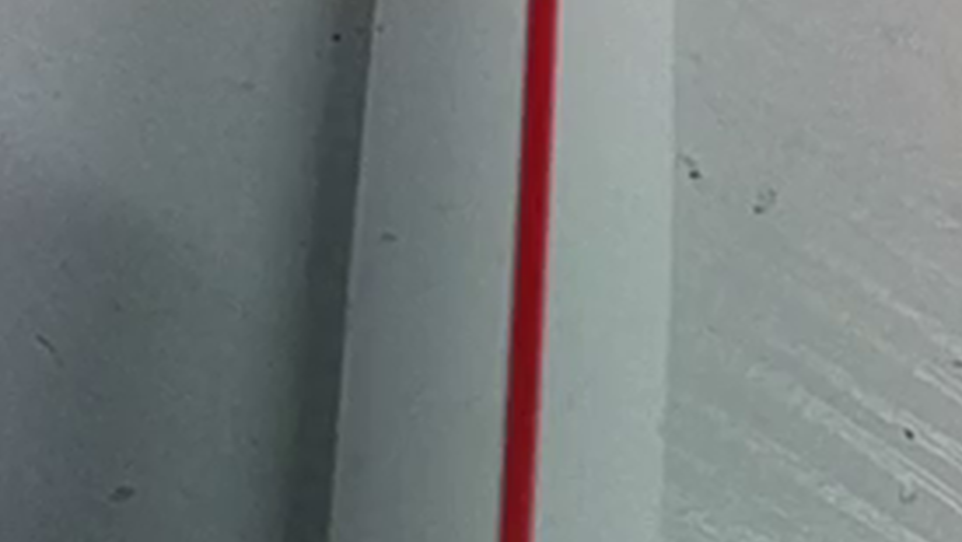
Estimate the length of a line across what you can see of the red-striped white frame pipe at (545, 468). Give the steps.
Actual size: about 2.7 cm
Endpoints: (342, 456), (660, 475)
Apparent size = sqrt((660 - 342)^2 + (475 - 456)^2) = 319 px
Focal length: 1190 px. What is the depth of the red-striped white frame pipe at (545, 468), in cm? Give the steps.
Depth = focal length * actual size / apparent size = 1190 * 2.7 / 319 = 10.1 cm
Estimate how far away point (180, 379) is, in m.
0.102
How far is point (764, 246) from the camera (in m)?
0.108
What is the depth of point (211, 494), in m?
0.101
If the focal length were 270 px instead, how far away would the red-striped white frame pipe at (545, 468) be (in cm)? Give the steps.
Depth = focal length * actual size / apparent size = 270 * 2.7 / 319 = 2.3 cm
